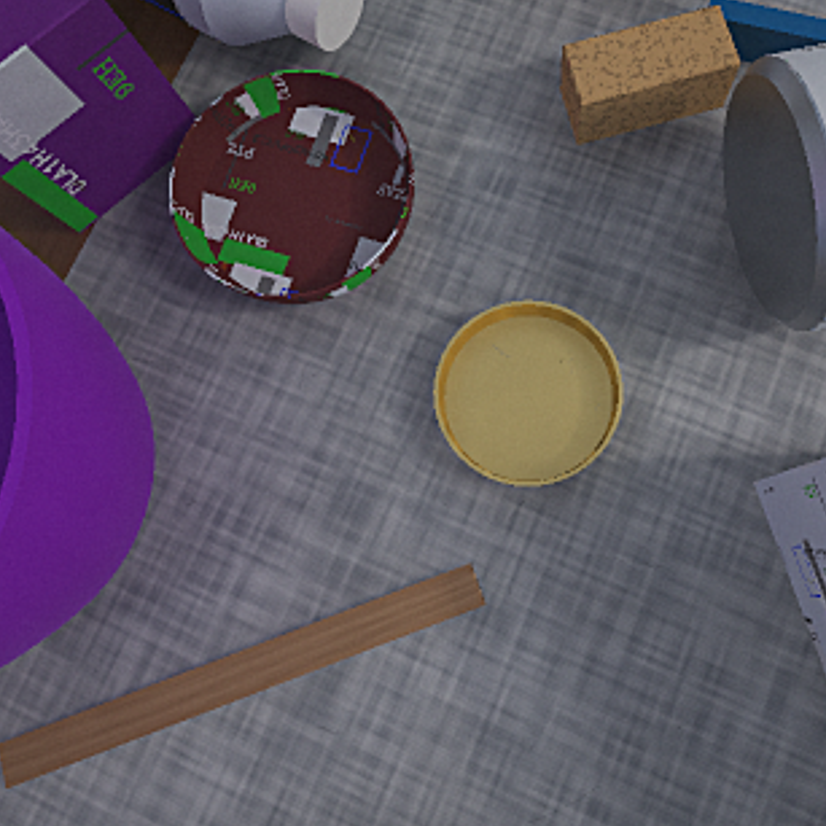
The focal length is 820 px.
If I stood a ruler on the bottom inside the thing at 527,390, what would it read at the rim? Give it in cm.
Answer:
1.0 centimeters.
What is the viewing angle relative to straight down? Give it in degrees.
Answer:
13°.
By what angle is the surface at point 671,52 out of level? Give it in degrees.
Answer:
0°.
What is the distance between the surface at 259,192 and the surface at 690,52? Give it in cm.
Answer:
16.5 centimeters.
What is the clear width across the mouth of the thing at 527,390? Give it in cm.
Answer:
6.1 centimeters.
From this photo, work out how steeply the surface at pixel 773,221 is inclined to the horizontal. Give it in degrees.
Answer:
90°.
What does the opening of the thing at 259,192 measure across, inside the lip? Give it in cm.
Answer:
8.6 centimeters.
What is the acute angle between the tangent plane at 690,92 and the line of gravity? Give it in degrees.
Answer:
0°.
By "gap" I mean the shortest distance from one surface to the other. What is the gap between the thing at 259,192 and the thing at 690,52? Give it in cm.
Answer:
6.1 centimeters.
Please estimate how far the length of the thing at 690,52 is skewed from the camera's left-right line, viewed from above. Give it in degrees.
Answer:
13°.
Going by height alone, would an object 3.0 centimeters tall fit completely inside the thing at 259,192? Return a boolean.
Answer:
False
